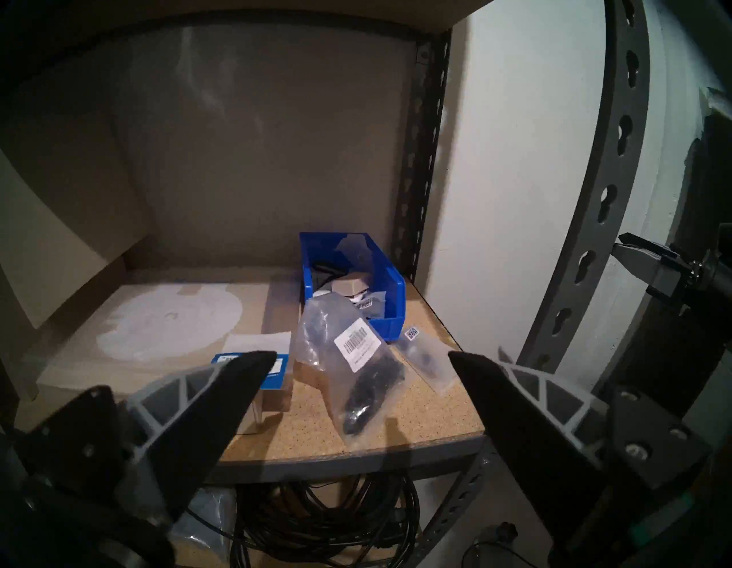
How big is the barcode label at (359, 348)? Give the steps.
Real size ≈ 3.1 cm
Endpoints: (345, 330), (369, 359)
Size in pixels = √((369 - 345)² + (359 - 330)²) = 38 px
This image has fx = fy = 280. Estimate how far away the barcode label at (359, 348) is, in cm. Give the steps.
Depth = focal length × real size / size in pixels = 280 × 3.1 / 38 = 22.8 cm
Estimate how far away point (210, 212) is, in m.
0.402
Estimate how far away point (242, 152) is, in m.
0.373
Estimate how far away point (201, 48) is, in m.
0.296
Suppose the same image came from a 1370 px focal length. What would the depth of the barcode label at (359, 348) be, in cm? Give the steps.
Depth = focal length × real size / size in pixels = 1370 × 3.1 / 38 = 111.8 cm
